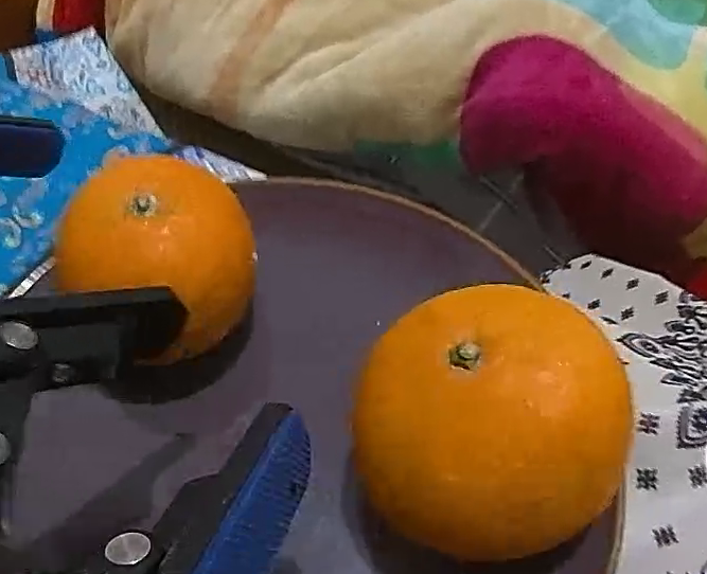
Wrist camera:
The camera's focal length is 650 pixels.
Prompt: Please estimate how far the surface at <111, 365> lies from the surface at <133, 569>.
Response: roughly 2.5 inches

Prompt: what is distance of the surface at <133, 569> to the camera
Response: roughly 2.8 inches

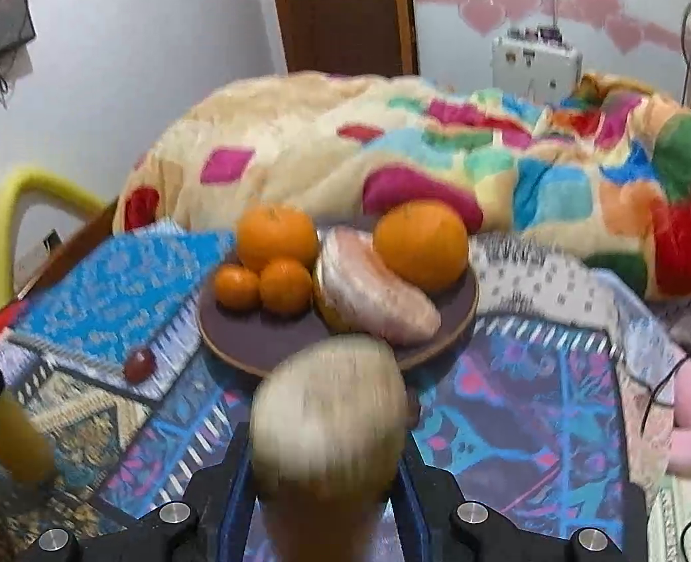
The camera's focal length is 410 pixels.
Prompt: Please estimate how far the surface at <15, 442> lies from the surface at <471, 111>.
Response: roughly 39.5 inches

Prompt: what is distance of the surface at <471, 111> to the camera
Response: roughly 35.0 inches

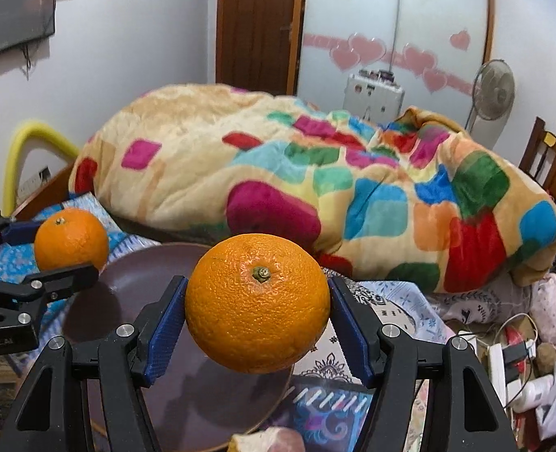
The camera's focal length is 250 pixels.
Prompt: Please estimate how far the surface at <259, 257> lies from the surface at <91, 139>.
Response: roughly 28.5 inches

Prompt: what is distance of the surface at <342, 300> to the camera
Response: roughly 3.8 inches

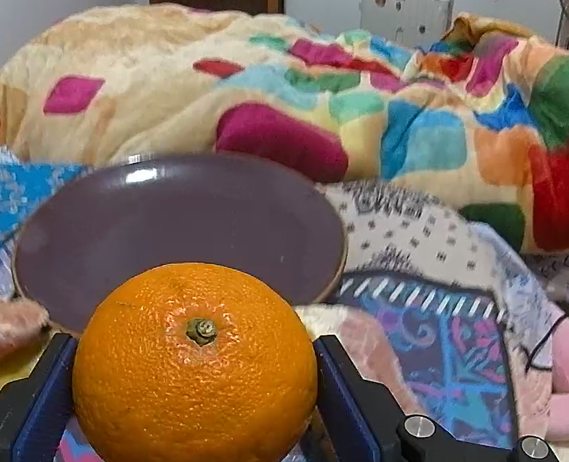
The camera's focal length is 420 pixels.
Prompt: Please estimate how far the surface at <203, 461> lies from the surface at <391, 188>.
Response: roughly 10.3 inches

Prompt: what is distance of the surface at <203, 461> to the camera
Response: roughly 3.1 inches

